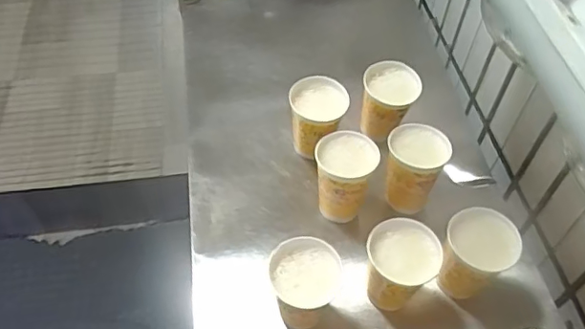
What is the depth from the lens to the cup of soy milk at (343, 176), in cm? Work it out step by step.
Edge pixels: (347, 130), (347, 222)
Physical size across the line of sight: about 12.0 cm
Apparent size = 222 - 130 = 92 px
Focal length: about 530 px
Distance from the camera = focal length * physical size / apparent size = 530 * 12.0 / 92 = 69.1 cm
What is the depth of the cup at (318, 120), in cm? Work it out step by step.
Edge pixels: (312, 75), (312, 159)
Physical size across the line of sight: about 11.8 cm
Apparent size = 159 - 75 = 84 px
Distance from the camera = focal length * physical size / apparent size = 530 * 11.8 / 84 = 74.5 cm
